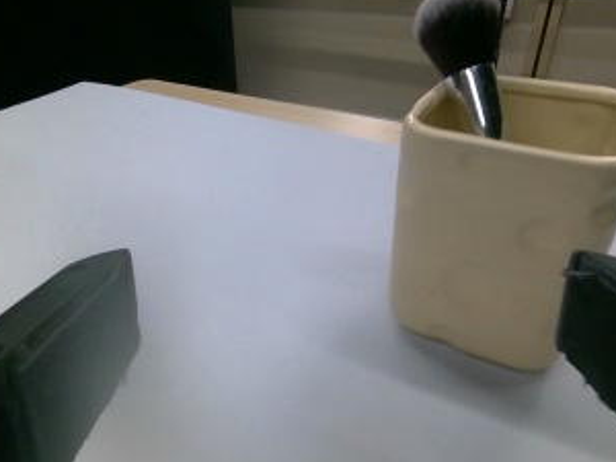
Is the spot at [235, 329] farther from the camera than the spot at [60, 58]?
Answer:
Nope
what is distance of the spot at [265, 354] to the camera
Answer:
219 mm
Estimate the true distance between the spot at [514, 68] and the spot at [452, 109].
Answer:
1263 mm
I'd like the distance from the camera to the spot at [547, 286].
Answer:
167 mm
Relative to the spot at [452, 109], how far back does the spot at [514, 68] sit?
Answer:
1072 mm
